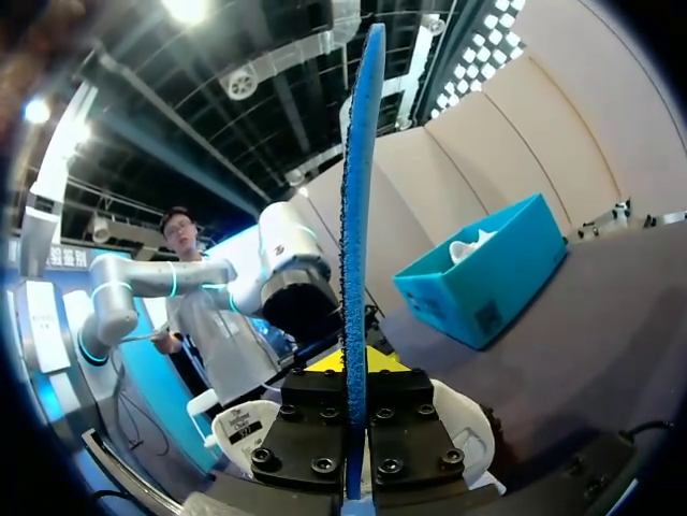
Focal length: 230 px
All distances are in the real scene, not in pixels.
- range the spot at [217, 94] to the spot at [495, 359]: 488.5 centimeters
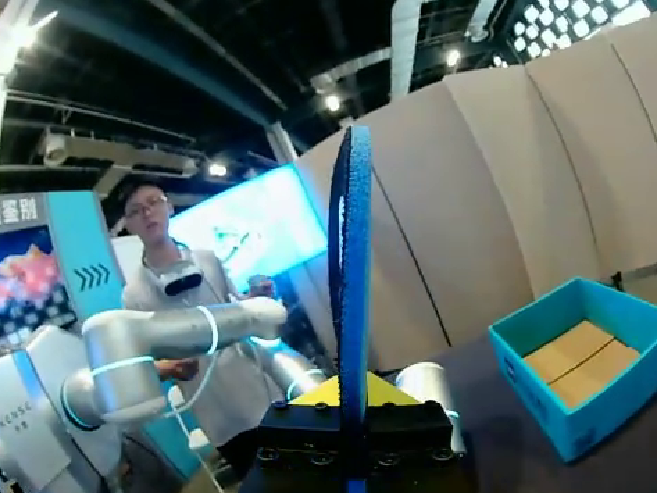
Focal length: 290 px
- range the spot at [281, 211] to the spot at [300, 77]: 438.1 centimeters
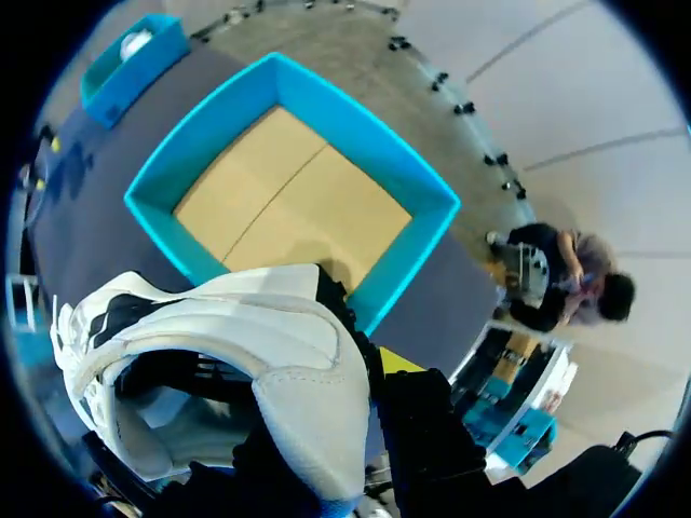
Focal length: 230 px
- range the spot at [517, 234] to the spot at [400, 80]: 138.1 centimeters
